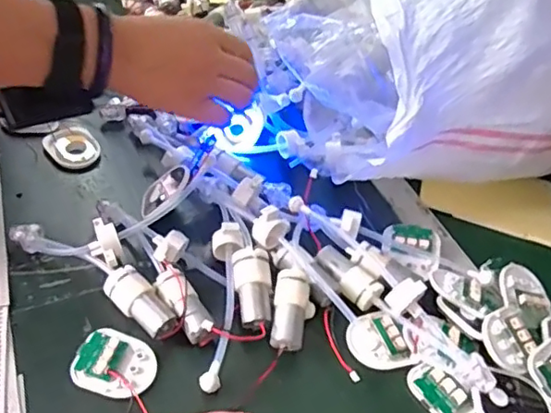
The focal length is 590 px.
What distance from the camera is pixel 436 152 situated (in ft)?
1.843

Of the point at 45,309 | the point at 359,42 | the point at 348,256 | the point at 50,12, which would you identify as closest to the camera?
the point at 50,12

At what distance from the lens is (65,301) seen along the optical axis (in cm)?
45.9

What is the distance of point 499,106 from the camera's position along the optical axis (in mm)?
545

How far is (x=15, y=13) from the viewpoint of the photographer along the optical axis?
14.56 inches

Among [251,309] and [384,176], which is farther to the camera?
[384,176]

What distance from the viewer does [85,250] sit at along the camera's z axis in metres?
0.475

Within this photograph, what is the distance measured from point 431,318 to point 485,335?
0.041 metres

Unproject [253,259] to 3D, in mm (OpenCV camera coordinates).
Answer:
(-18, 42, 474)

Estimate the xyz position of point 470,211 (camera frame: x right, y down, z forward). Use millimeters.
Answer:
(208, 5, 658)

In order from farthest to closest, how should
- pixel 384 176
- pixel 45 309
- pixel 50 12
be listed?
pixel 384 176
pixel 45 309
pixel 50 12

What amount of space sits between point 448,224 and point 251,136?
0.223 metres

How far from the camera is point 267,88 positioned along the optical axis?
631mm

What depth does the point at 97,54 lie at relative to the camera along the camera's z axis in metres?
0.407

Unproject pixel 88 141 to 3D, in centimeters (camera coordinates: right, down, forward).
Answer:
(-19.1, -6.6, 58.6)

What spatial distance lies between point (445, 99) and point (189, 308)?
28.8 cm

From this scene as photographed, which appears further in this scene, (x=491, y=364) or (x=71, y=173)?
(x=71, y=173)

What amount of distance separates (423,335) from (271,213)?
153 mm

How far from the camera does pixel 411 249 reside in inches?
21.06

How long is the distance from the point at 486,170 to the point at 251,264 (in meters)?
0.263

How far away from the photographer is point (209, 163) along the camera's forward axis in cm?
53.5

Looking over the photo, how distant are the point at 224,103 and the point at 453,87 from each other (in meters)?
0.207

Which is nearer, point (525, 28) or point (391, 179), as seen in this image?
point (525, 28)
